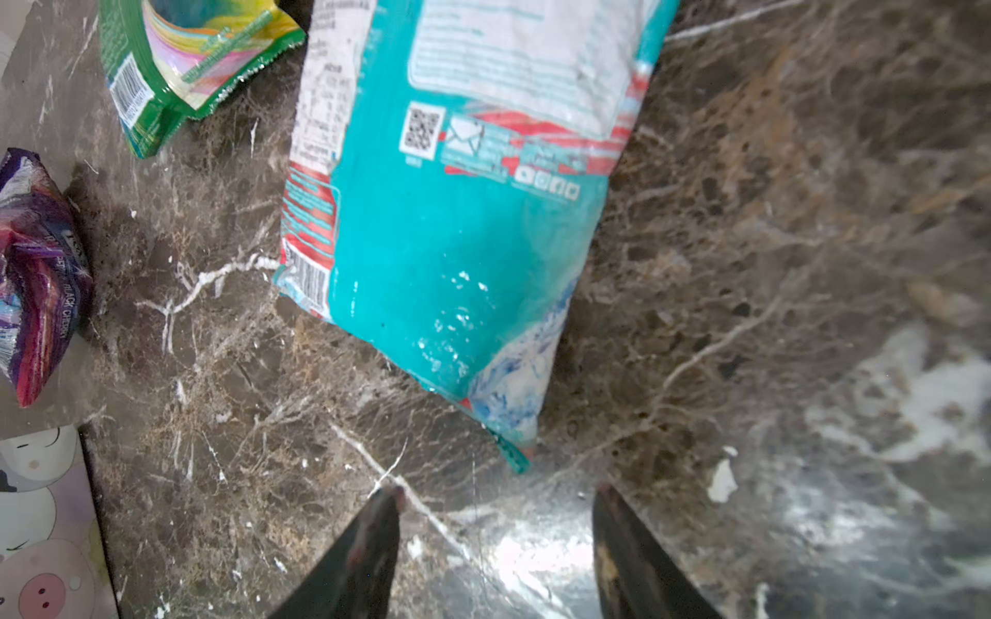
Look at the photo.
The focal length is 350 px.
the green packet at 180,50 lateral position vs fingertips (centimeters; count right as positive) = -13
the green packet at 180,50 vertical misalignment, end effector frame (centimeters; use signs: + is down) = -11
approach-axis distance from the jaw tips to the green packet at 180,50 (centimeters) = 12
